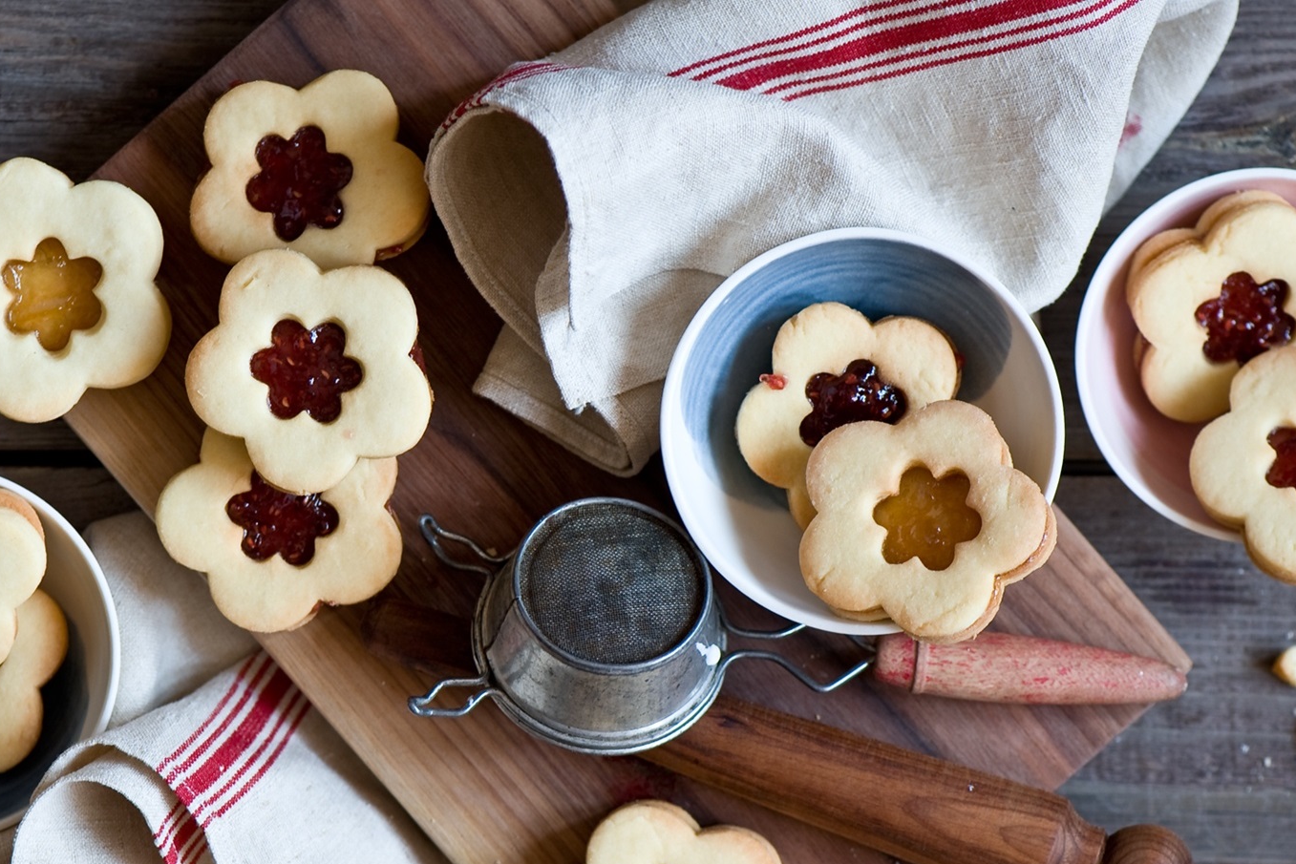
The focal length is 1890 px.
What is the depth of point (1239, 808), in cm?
52.0
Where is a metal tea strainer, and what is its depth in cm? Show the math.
Pixel: (600, 630)
Endpoints: (475, 615), (867, 663)
Size in the image = sqrt((867 - 475)^2 + (663 - 615)^2) = 395 px
True size ≈ 9.5 cm
Distance = focal length * true size / size in the image = 1890 * 9.5 / 395 = 45.5 cm
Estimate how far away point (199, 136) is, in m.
0.496
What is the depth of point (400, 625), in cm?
47.5
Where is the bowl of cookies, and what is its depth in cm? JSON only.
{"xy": [1272, 368], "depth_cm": 47.0}
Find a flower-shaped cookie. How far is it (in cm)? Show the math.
Pixel: (50, 288)
Endpoints: (14, 158), (76, 402)
Size in the image = sqrt((76 - 14)^2 + (402 - 158)^2) = 252 px
True size ≈ 6.4 cm
Distance = focal length * true size / size in the image = 1890 * 6.4 / 252 = 48.0 cm
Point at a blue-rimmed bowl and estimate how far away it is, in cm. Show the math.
Pixel: (746, 351)
Endpoints: (672, 494), (999, 284)
Size in the image = sqrt((999 - 672)^2 + (494 - 284)^2) = 389 px
True size ≈ 9.6 cm
Distance = focal length * true size / size in the image = 1890 * 9.6 / 389 = 46.6 cm
